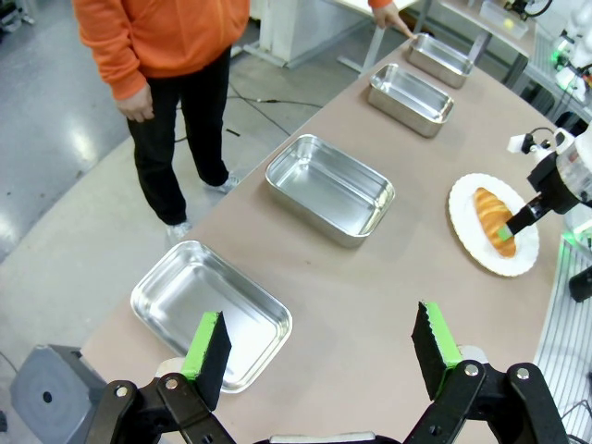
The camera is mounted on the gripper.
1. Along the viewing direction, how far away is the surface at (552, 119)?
about 53.2 inches
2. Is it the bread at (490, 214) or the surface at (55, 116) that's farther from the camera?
the surface at (55, 116)
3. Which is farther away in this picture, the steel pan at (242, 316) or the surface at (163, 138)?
the surface at (163, 138)
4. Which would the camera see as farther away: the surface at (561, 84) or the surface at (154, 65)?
the surface at (561, 84)
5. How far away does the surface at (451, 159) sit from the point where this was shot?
about 25.2 inches
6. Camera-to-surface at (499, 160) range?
about 26.3 inches
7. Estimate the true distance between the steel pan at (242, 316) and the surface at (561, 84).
about 64.7 inches
